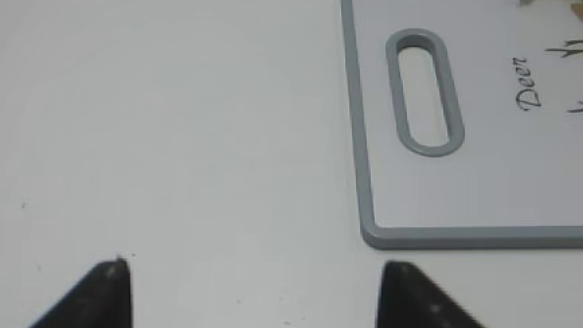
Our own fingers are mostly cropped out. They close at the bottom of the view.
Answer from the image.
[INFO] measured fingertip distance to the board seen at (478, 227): 11.2 in
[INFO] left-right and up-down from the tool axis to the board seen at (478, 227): right by 5.1 in; down by 4.2 in
